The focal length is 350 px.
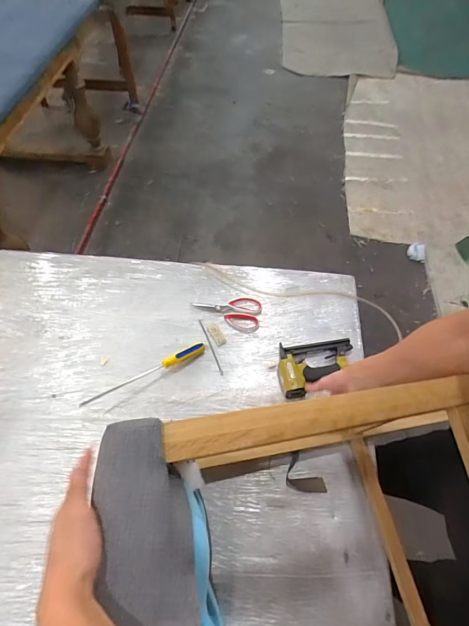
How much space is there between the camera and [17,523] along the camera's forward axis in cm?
69.4

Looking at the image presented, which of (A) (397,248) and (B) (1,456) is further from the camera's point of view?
(A) (397,248)

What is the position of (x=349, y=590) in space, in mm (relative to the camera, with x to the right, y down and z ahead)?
(210, 503, 643)

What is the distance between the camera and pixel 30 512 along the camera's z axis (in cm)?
70.5

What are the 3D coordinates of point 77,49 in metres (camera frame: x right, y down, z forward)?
(-0.798, -1.339, 1.779)

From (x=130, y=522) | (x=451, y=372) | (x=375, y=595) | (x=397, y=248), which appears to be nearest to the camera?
(x=130, y=522)

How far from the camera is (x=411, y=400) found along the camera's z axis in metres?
0.440

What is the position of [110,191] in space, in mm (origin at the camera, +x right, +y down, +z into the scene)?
(-744, -732, 2108)

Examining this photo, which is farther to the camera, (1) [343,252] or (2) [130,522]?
(1) [343,252]

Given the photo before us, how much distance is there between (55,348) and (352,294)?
812mm

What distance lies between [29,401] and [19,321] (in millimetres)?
245

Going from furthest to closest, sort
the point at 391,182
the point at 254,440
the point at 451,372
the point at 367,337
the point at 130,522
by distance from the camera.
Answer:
the point at 391,182
the point at 367,337
the point at 451,372
the point at 254,440
the point at 130,522

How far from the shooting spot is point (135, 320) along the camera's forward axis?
3.122 ft

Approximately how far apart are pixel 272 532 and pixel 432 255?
170.5 cm

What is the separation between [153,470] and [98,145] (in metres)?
2.432

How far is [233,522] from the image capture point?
2.289 feet

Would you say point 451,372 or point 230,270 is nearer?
point 451,372

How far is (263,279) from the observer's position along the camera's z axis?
102.6 centimetres

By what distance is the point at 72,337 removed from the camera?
92.3 cm

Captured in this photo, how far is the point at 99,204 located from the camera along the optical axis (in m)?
2.061

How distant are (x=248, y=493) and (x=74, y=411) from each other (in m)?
0.435

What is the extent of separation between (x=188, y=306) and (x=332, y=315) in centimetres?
39.7

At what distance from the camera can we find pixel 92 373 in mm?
871
